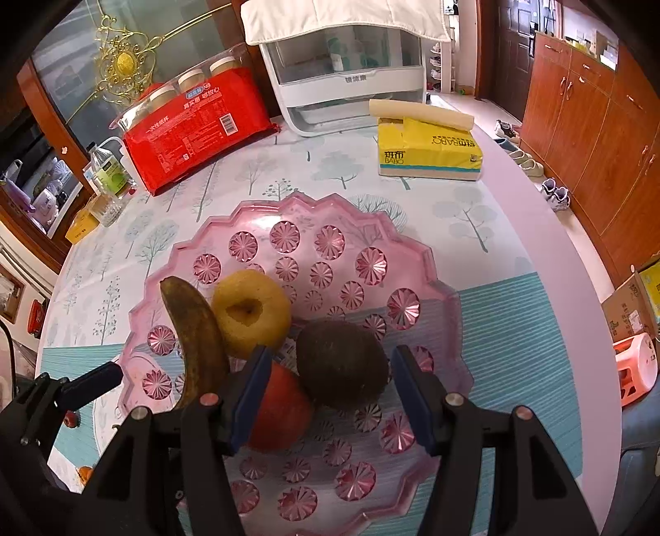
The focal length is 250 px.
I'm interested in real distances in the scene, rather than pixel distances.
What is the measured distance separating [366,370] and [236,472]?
13.0 cm

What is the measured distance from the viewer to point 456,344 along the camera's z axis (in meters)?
0.130

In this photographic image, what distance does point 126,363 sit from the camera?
0.526 feet

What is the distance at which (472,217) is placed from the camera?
249 mm

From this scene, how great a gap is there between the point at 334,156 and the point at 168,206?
1.019 ft

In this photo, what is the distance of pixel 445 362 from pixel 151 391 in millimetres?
231

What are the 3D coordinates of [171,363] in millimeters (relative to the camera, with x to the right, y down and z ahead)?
(-147, 73, 191)

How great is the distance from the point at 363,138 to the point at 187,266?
32.5cm

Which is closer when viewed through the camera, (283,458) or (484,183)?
(283,458)

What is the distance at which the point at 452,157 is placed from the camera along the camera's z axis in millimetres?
251

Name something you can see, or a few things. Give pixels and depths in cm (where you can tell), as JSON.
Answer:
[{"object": "pink cut-glass plate", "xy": [446, 297]}, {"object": "yellow apple", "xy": [252, 313], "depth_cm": 17.7}, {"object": "dark brown oval fruit", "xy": [342, 363], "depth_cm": 13.9}, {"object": "red apple", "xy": [281, 412], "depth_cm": 13.3}, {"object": "browned banana", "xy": [198, 342], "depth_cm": 14.3}]

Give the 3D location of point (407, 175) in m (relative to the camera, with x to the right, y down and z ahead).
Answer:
(0.098, -0.139, 0.291)

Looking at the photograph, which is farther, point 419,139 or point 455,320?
point 419,139

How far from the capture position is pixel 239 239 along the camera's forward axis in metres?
0.225

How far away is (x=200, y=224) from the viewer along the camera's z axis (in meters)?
0.327

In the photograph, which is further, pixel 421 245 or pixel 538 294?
pixel 538 294

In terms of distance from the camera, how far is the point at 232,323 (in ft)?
0.554

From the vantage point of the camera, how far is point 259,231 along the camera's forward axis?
0.224m
